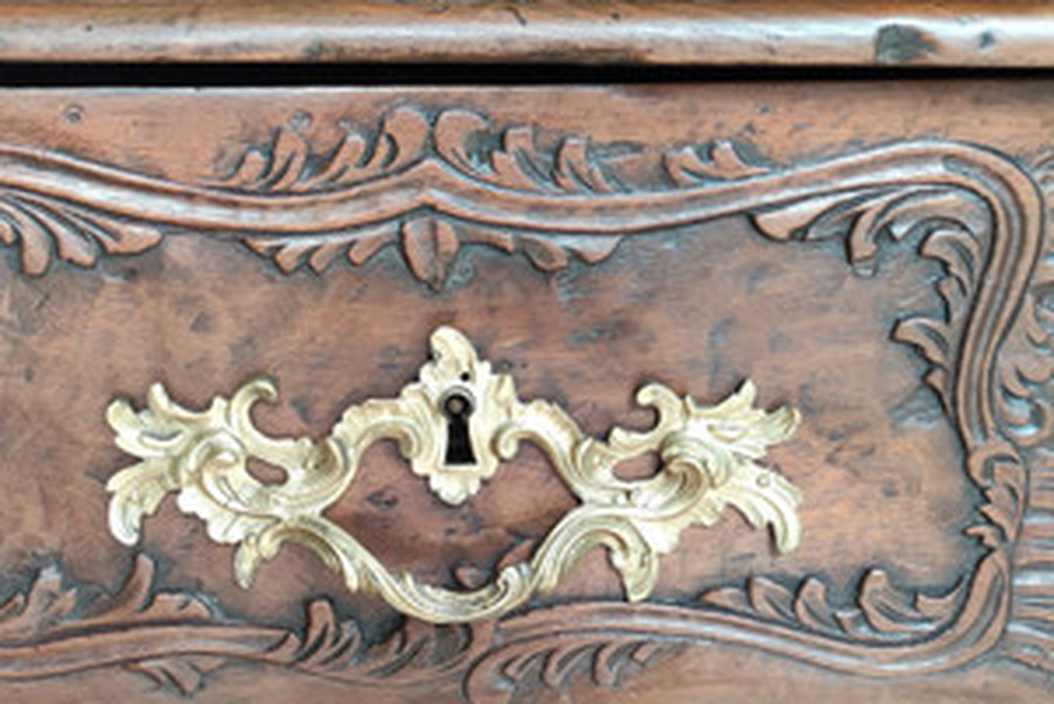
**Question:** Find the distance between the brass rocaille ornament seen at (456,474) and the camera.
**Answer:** The camera is 56.2 centimeters from the brass rocaille ornament seen at (456,474).

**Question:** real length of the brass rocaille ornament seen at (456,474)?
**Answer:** 19.5 centimeters end to end.

